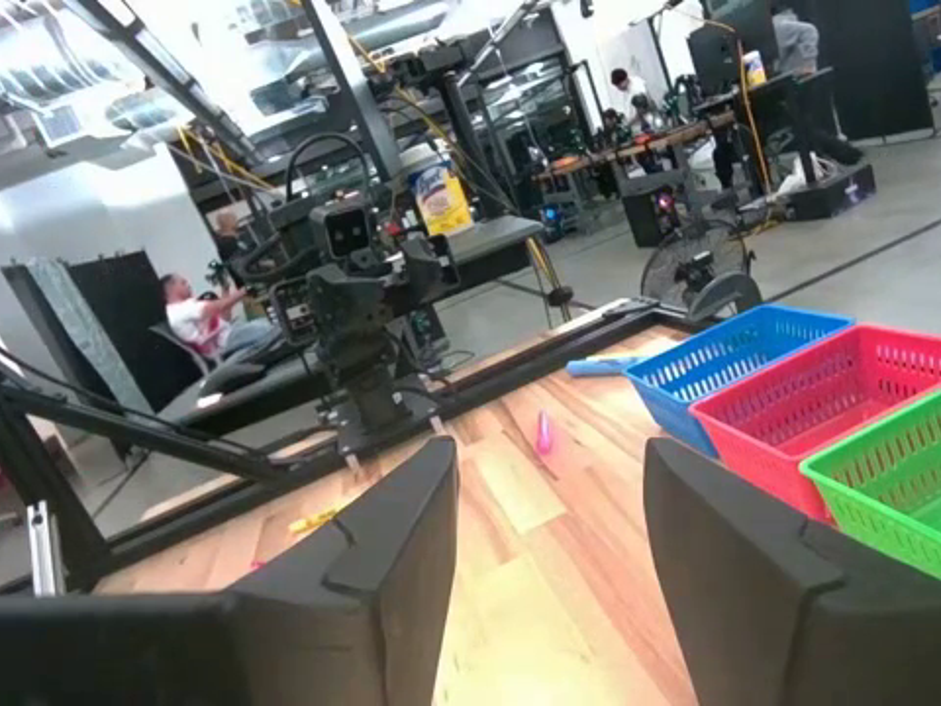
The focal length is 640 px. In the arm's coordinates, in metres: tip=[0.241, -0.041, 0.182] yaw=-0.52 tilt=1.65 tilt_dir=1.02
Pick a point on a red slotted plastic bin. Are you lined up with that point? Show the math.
Red slotted plastic bin: pixel (791, 408)
Going straight down, the gripper lands: below the picture
Offset right in the picture ≈ 0.152 m
Offset up in the picture ≈ 0.330 m
Picture right, in the arm's axes = (cos(yaw), sin(yaw)) = (cos(-0.52), sin(-0.52)) = (0.868, -0.497)
Picture up, in the arm's axes = (-sin(yaw), cos(yaw)) = (0.497, 0.868)
Move = offset right * picture right + offset up * picture up = 0.152 * (0.868, -0.497) + 0.330 * (0.497, 0.868) = (0.296, 0.211) m
Target = tip + move = (0.241, -0.041) + (0.296, 0.211) = (0.537, 0.170) m
Distance to move = sqrt(0.296^2 + 0.211^2) = 0.364 m
Lined up (within 0.02 m)? 0.364 >= 0.02, so no
